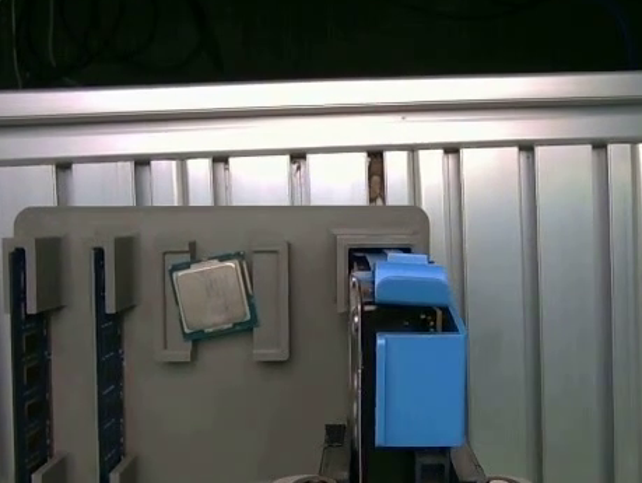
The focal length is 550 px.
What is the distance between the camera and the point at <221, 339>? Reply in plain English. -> The point at <221, 339> sits about 28.6 centimeters away.
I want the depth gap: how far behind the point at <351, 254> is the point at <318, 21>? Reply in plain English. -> By about 80.6 centimeters.
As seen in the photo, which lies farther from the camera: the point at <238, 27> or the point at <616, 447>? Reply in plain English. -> The point at <238, 27>, by depth.
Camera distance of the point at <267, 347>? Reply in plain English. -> Its depth is about 27.6 centimeters.
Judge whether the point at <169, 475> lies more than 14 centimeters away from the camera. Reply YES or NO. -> YES
